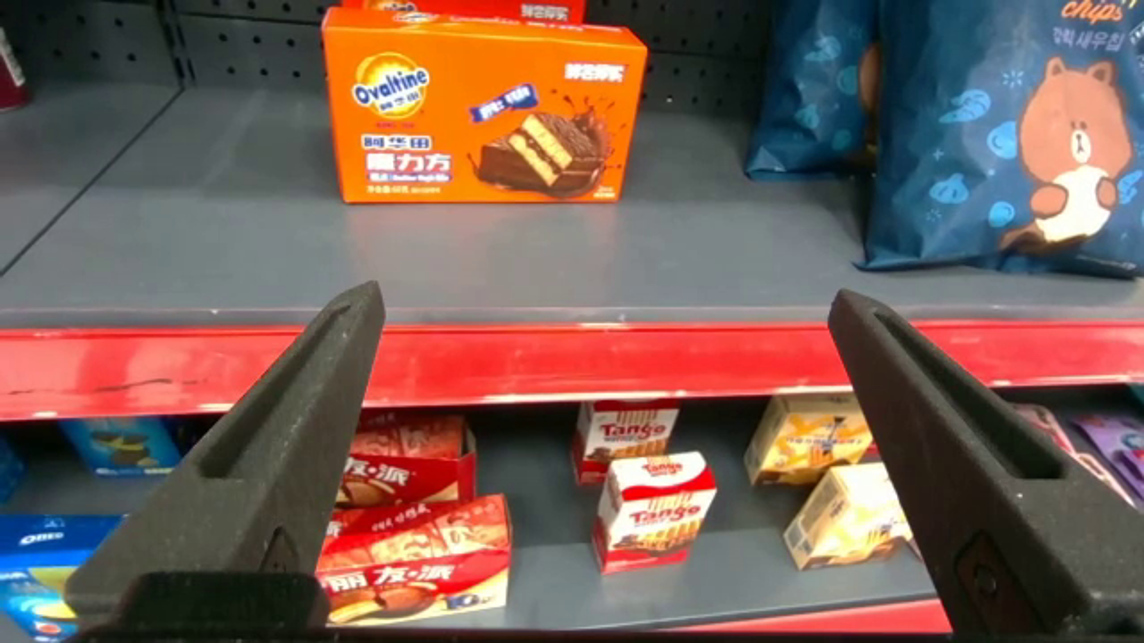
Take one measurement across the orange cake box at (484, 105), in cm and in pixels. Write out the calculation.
Real size ≈ 17.2 cm
Edges: (331, 105), (637, 105)
Size in pixels = 637 - 331 = 306 px
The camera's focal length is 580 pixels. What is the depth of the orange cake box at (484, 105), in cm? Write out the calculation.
Distance = focal length · real size / size in pixels = 580 · 17.2 / 306 = 32.6 cm
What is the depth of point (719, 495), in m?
0.680
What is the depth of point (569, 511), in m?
0.639
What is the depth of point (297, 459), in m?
0.081
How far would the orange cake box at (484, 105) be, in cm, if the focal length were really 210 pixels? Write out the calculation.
Distance = focal length · real size / size in pixels = 210 · 17.2 / 306 = 11.8 cm
